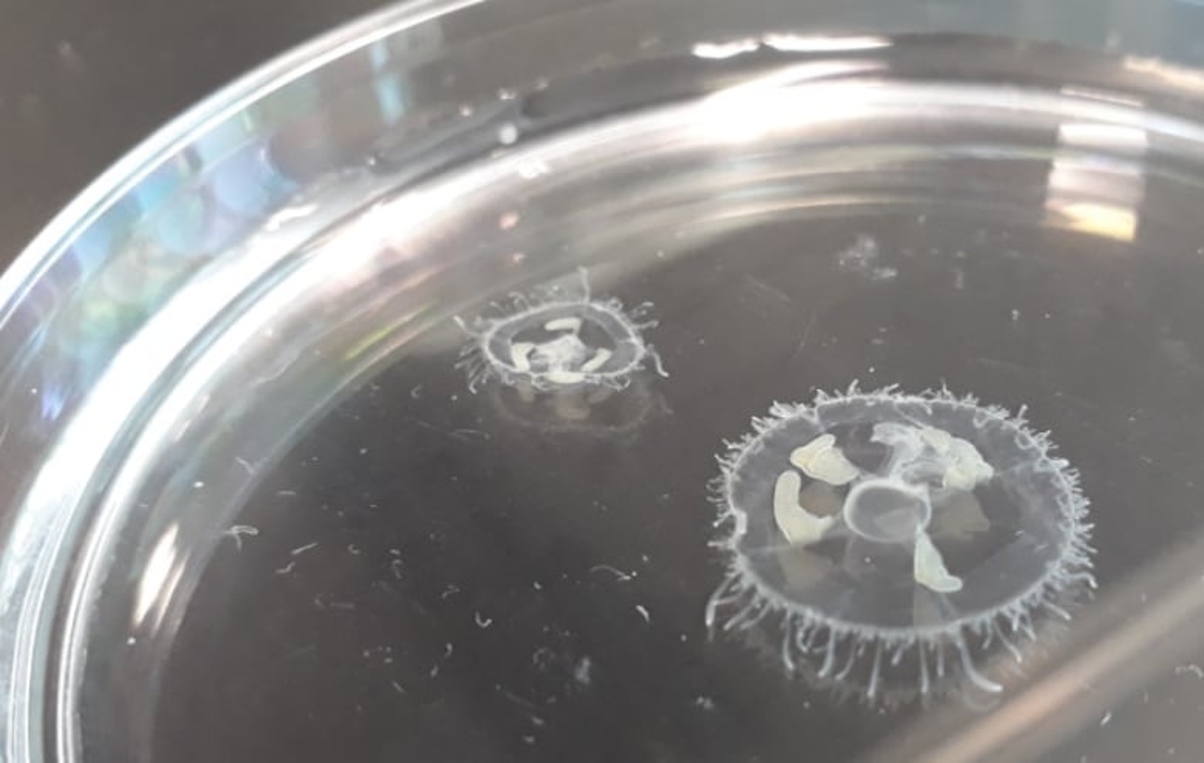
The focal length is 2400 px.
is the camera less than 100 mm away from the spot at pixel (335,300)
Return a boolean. false
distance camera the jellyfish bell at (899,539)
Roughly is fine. 12 cm
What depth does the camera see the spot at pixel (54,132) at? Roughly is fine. 15 cm
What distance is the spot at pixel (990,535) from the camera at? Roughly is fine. 12 cm
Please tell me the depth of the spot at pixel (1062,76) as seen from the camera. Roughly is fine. 15 cm
